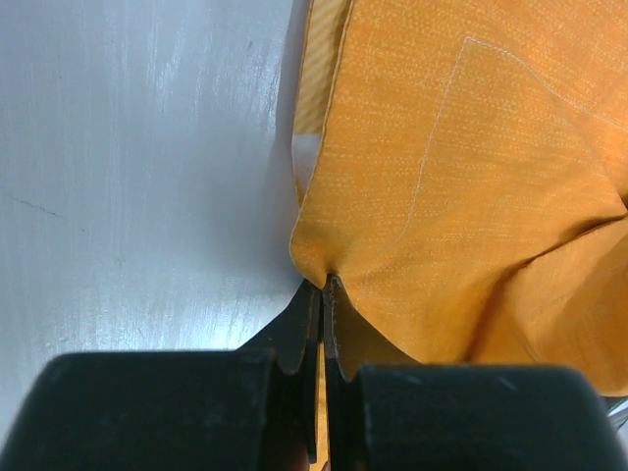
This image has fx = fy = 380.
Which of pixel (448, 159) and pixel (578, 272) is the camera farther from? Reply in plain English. Pixel (578, 272) lies farther out.
